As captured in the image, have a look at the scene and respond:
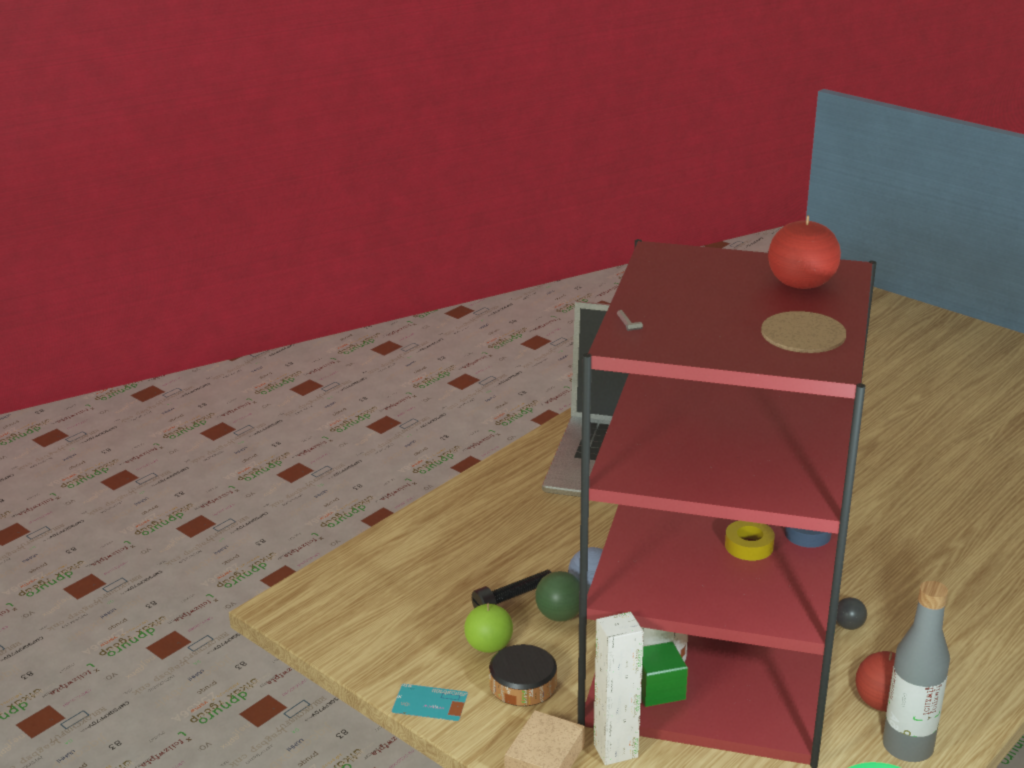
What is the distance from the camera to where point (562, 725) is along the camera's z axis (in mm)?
1708

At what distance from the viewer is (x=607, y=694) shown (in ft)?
5.385

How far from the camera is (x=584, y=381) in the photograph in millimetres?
1514

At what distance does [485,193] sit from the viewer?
14.331ft

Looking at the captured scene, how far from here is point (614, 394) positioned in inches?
92.19

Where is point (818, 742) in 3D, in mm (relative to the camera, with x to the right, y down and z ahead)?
(355, 415, 1667)

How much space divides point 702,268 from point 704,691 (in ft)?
1.721

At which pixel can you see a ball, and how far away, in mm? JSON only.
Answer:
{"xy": [851, 613], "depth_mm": 1882}

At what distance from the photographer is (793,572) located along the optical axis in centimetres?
171.9

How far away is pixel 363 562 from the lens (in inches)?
80.68

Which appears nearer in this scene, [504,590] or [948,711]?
[948,711]

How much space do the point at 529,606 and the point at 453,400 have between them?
2.041 metres

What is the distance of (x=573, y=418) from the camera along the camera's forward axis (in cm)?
236.9

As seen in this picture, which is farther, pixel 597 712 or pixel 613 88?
pixel 613 88

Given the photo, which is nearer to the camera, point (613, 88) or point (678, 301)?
point (678, 301)

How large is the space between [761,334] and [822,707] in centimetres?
44.2

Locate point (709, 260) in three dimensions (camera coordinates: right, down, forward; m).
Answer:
(0.234, -0.146, 1.706)

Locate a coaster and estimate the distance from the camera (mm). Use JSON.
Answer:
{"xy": [803, 332], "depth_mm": 1534}

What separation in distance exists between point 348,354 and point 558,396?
2.165 ft
